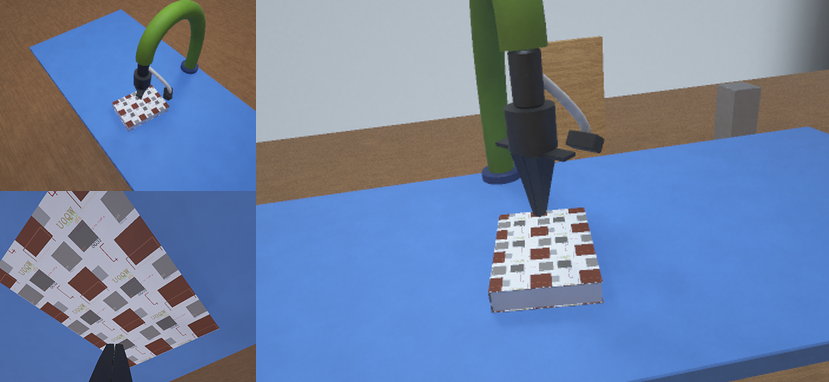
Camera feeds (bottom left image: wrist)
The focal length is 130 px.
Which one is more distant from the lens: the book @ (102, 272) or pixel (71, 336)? pixel (71, 336)
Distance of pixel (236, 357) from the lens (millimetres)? 1584mm
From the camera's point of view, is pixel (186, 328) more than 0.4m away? no
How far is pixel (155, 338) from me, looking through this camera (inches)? 6.8in
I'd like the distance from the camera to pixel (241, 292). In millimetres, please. 173mm
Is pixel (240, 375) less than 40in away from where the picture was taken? no
